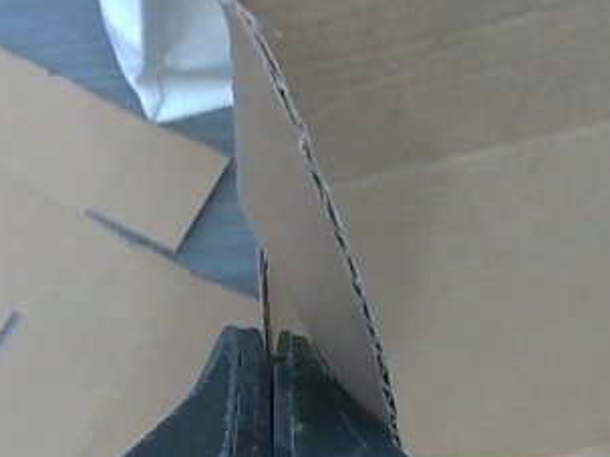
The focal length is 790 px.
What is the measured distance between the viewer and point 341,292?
11.0 cm

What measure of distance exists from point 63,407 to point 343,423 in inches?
11.78

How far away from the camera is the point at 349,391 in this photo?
0.11 meters

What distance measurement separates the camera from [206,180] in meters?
0.41

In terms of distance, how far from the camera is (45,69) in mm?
437

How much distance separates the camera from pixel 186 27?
1.216ft

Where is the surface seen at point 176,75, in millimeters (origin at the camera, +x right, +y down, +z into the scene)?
(-66, -78, 407)

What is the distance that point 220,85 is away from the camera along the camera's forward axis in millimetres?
422

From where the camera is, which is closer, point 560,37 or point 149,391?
point 560,37

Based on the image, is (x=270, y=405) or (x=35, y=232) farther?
(x=35, y=232)

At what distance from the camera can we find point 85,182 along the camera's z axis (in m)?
0.41

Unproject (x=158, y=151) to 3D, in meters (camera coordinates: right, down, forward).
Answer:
(-0.077, -0.040, 0.412)

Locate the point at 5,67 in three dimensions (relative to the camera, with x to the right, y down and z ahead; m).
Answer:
(-0.166, -0.089, 0.435)

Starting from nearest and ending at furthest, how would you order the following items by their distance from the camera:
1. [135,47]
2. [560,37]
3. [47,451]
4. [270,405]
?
[270,405]
[560,37]
[47,451]
[135,47]

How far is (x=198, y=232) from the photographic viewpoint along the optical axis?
1.317 ft

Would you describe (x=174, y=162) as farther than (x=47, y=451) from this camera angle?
Yes

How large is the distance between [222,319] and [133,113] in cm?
12.6

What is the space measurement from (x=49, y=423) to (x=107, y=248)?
3.53 inches

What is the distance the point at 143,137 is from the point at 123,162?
0.66 inches

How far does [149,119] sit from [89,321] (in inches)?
4.47

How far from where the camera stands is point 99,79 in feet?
1.43

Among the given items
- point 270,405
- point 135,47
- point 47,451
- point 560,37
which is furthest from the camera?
point 135,47

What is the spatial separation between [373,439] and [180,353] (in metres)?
0.29
